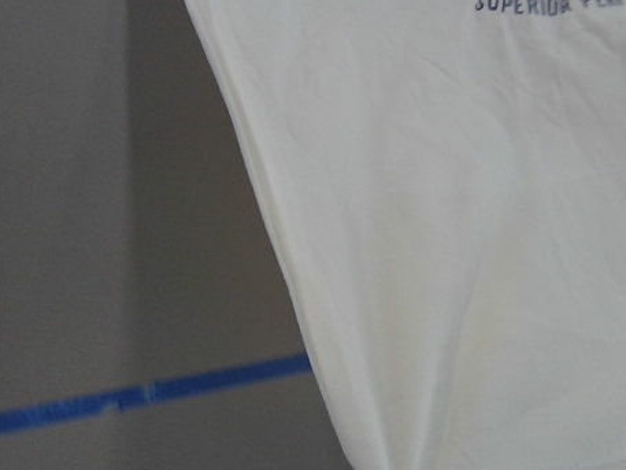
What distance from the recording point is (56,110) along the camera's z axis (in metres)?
0.308

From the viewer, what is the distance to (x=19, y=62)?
0.304 m

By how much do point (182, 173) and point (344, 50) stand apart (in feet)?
0.332

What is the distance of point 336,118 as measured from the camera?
27.1 cm

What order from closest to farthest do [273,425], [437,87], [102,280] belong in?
[437,87] → [102,280] → [273,425]

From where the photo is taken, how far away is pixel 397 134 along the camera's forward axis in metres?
0.274

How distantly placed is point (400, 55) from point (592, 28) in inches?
4.47

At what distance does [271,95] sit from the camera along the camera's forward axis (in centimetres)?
26.8

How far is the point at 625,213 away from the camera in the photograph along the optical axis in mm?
289

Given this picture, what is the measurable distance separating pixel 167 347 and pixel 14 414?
0.074 metres

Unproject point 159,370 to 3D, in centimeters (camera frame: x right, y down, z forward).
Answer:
(-7.6, 6.7, 32.3)

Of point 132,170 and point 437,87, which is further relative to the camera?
point 132,170

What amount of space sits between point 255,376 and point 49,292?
108 mm

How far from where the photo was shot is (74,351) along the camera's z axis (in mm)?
313

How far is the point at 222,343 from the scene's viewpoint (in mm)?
330

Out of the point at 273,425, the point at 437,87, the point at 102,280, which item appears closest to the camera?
the point at 437,87

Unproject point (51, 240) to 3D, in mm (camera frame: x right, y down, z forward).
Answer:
(-123, 2, 309)

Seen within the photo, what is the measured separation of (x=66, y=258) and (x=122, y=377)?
0.209 ft

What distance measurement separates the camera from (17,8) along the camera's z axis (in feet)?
0.993

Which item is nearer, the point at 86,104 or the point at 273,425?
the point at 86,104

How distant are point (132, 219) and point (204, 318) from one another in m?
0.061

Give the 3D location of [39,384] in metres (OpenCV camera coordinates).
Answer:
(-0.128, 0.070, 0.310)
